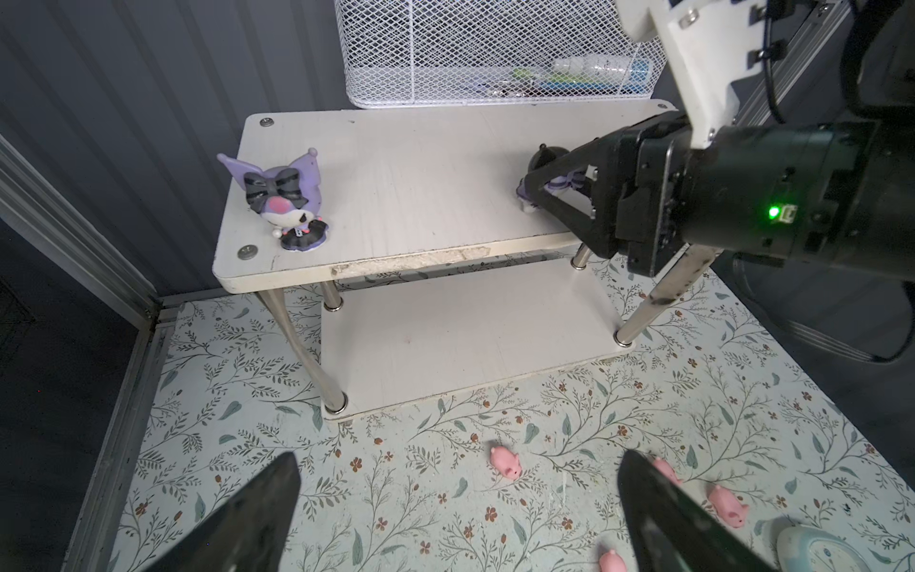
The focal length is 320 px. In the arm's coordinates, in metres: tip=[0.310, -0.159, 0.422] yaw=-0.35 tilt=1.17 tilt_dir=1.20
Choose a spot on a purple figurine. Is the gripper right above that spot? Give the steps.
Purple figurine: at (281, 189)
Going straight down, the gripper lands at: (434, 552)
Offset right in the image ≈ -0.097 m
Offset up in the image ≈ 0.131 m
Image right, in the arm's axes = (cos(yaw), sin(yaw)) = (cos(-0.35), sin(-0.35)) = (0.939, -0.343)
Image up, in the arm's axes = (-sin(yaw), cos(yaw)) = (0.343, 0.939)
Move = offset right * image right + offset up * image up = -0.097 * (0.939, -0.343) + 0.131 * (0.343, 0.939) = (-0.046, 0.156) m
Goal = tip + move = (0.310, -0.159) + (-0.046, 0.156) = (0.264, -0.003) m
Length of the move = sqrt((-0.046)^2 + 0.156^2) = 0.163 m
Lined up (within 0.02 m)? 0.163 >= 0.02, so no
